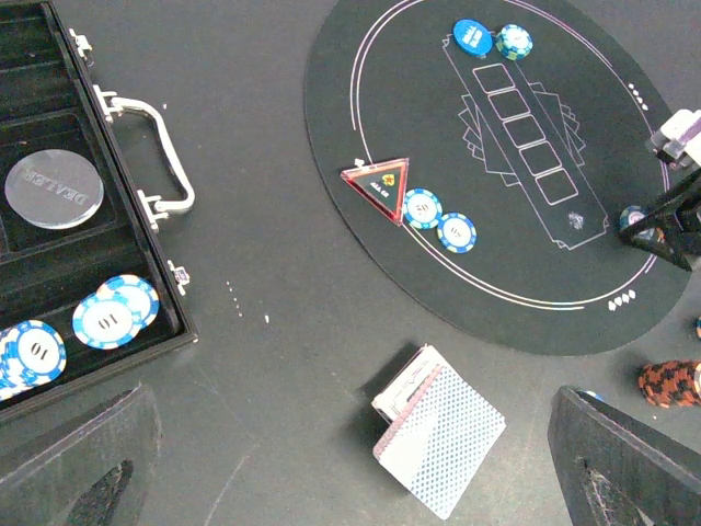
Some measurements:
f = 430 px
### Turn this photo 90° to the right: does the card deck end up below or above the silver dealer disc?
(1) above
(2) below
(2) below

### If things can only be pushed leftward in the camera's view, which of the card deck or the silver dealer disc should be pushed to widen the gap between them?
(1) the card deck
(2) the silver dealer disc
(2) the silver dealer disc

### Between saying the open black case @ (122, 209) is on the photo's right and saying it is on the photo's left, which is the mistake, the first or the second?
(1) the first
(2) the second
(1) the first

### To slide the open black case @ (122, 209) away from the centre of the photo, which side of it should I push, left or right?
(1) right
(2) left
(1) right

